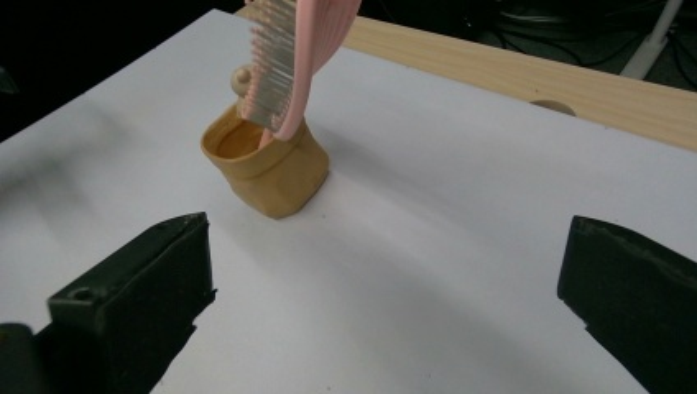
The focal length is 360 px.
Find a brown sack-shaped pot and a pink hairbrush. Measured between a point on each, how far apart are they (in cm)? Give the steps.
Brown sack-shaped pot: pixel (275, 174), depth ~ 26.5 cm
Pink hairbrush: pixel (301, 28), depth ~ 13.1 cm
Offset in the image plane ~ 5.9 cm
Depth offset = 26.5 - 13.1 = 13.4 cm
Total distance = sqrt(offset in the image plane**2 + depth offset**2) = sqrt(5.9**2 + 13.4**2) = 14.6 cm
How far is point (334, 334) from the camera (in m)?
0.24
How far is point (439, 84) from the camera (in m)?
0.36
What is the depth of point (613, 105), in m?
0.33
